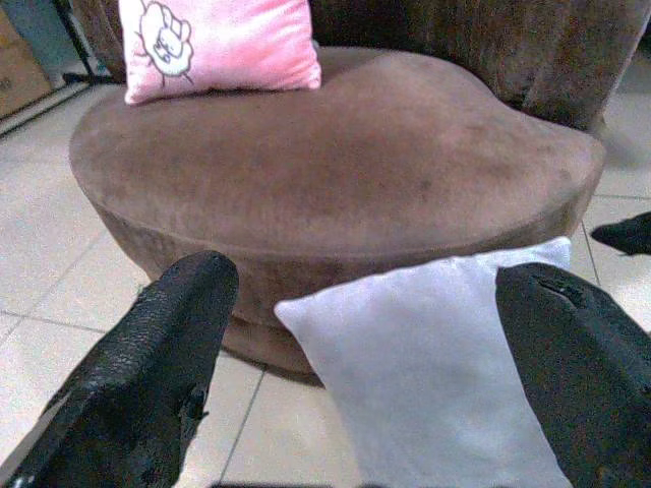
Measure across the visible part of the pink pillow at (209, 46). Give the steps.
True size ≈ 24.7 cm
Opposite edges: (125, 52), (310, 40)
Apparent size = √((310 − 125)² + (52 − 40)²) = 185 px
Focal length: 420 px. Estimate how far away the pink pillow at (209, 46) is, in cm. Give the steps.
Distance from the camera = focal length × true size / apparent size = 420 × 24.7 / 185 = 56.1 cm
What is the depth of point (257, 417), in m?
0.64
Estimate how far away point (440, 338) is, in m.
0.35
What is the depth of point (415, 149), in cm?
45.0
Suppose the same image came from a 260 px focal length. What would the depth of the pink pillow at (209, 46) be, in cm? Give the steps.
Distance from the camera = focal length × true size / apparent size = 260 × 24.7 / 185 = 34.7 cm
